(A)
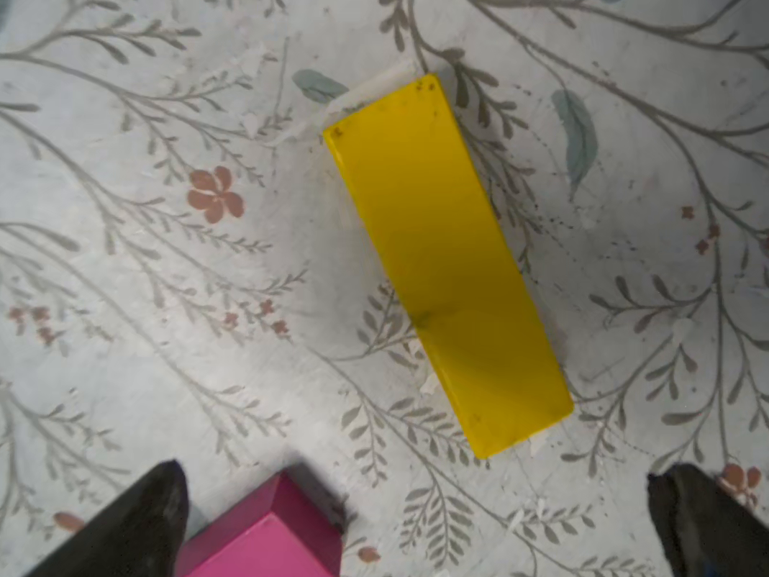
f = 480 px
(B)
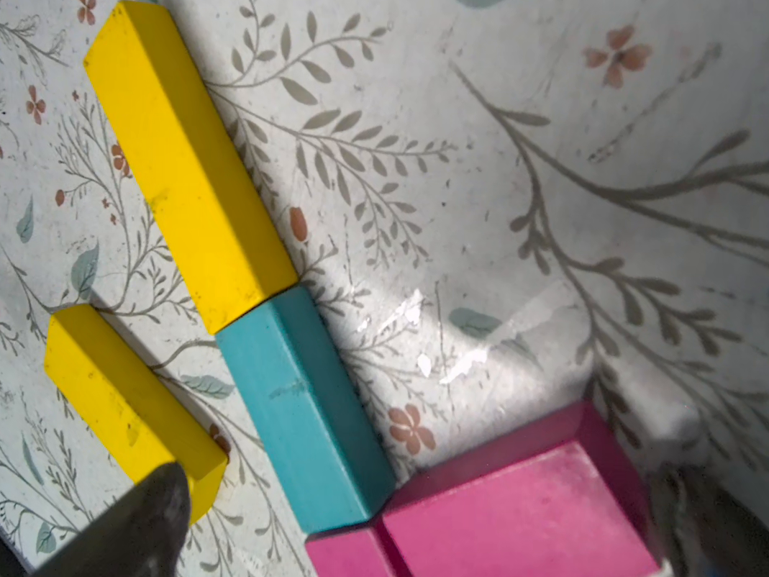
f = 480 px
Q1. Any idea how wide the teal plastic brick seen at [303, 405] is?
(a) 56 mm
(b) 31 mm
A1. b

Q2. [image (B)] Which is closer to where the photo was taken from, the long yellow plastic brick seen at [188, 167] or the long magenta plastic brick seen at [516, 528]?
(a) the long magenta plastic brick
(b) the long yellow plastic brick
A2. a

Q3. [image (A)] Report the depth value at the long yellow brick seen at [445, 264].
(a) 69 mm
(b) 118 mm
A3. b

